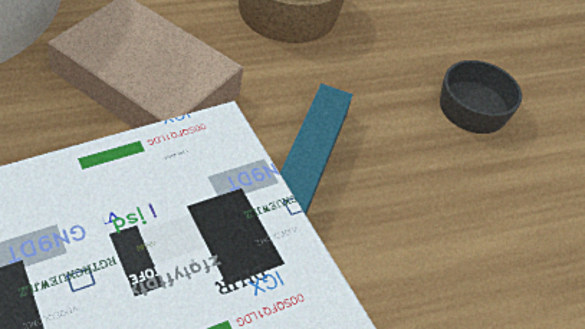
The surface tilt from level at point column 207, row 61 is 0 deg.
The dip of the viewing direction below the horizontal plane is 50 deg.
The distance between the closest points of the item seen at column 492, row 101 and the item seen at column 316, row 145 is 5 cm.
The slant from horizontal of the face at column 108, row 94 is 89 deg.
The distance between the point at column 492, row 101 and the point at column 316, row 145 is 11 cm.
